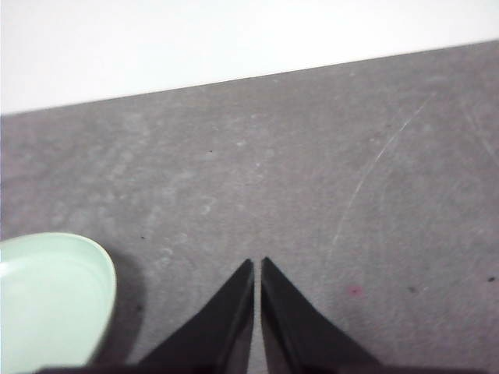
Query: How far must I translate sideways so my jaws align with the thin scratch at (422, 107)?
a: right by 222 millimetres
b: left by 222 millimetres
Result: a
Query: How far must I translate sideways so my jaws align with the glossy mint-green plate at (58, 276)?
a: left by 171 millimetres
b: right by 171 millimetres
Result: a
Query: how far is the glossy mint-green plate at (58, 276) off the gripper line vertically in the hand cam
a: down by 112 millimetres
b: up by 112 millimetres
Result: a
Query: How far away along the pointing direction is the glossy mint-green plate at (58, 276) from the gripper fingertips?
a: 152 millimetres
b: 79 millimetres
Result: a
